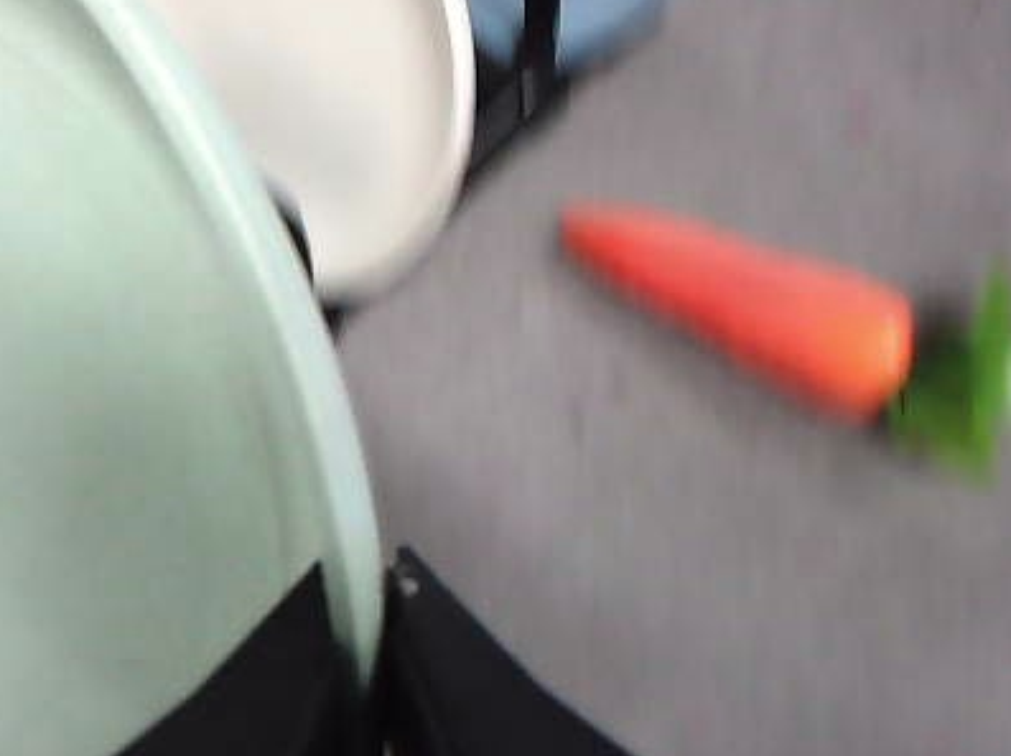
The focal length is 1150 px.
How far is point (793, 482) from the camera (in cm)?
41.1
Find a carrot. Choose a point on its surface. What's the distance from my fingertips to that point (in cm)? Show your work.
Where the fingertips would meet: at (367, 588), depth ≈ 13.3 cm
Carrot: at (816, 327), depth ≈ 40.1 cm
Forward = object depth - fingertip depth = 40.1 - 13.3 = 26.8 cm
Right of the fingertips ≈ 15.5 cm
Down from the fingertips ≈ -3.7 cm
Distance = √(forward² + right² + down²) = √(26.8² + 15.5² + (-3.7)²) = 31.2 cm
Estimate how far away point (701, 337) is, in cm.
44.0
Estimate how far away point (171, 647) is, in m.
0.17
